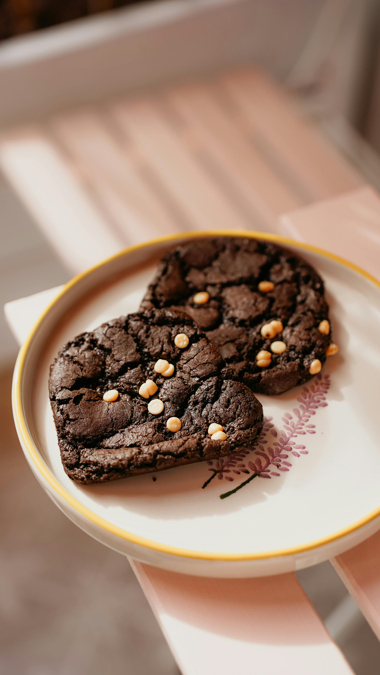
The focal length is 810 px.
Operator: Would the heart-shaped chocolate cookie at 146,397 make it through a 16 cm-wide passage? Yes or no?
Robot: Yes.
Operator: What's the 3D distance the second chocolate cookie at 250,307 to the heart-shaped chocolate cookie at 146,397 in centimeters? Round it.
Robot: Approximately 7 cm.
